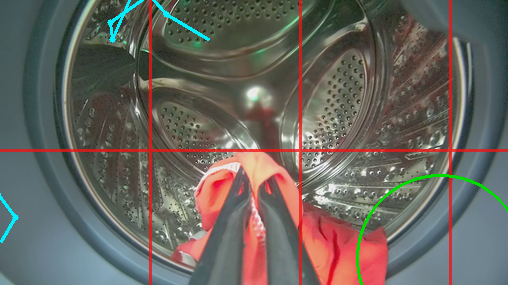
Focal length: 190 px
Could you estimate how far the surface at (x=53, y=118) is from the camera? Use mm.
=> ~147mm.
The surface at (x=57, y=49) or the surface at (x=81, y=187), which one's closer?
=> The surface at (x=57, y=49).
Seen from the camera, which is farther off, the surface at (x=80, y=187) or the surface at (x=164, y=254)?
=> The surface at (x=164, y=254).
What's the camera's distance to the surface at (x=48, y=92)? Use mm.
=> ~137mm.
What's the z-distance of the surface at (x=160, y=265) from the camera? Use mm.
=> ~204mm.
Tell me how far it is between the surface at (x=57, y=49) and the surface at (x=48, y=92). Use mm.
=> ~32mm.
